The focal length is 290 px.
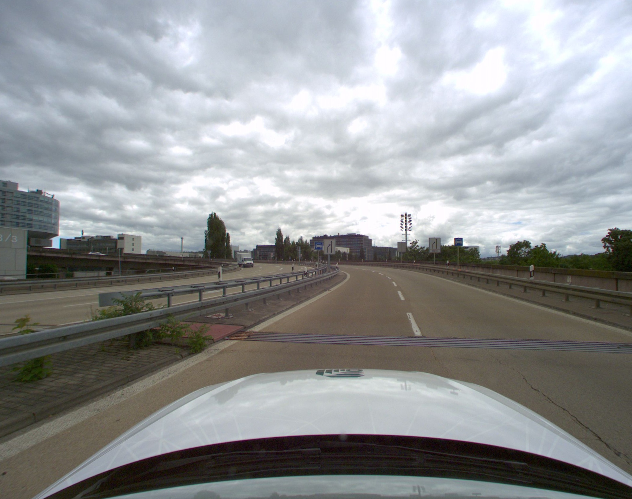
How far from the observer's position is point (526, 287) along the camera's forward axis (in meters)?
11.9

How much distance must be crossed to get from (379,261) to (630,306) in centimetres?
4620

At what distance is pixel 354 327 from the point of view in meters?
6.93

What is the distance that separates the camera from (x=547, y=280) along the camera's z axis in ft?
39.0

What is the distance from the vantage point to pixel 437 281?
62.0 feet

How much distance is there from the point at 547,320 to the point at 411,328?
12.5 ft

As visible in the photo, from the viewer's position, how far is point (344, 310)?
30.7 ft

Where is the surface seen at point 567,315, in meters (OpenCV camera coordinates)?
(7.08, 1.82, 7.54)

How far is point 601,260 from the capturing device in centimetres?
5507

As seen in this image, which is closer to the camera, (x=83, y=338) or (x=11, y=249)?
(x=83, y=338)

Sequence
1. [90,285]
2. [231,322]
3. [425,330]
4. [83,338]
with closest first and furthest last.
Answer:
1. [83,338]
2. [425,330]
3. [231,322]
4. [90,285]

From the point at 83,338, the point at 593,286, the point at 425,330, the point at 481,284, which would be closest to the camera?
the point at 83,338

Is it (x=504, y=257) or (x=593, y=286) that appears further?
(x=504, y=257)

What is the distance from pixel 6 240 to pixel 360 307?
8011 centimetres

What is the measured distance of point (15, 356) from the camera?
10.9 feet

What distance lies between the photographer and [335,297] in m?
12.6

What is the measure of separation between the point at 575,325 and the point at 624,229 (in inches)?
3035

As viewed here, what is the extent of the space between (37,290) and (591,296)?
3019 cm

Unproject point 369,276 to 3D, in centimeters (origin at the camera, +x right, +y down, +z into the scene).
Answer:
(542, 267, 2831)

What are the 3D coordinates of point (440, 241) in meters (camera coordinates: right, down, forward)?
(13.36, -0.84, 29.83)

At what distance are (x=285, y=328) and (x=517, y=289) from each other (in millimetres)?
11767

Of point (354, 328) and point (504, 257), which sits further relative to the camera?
point (504, 257)

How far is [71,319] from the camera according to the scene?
27.0 ft
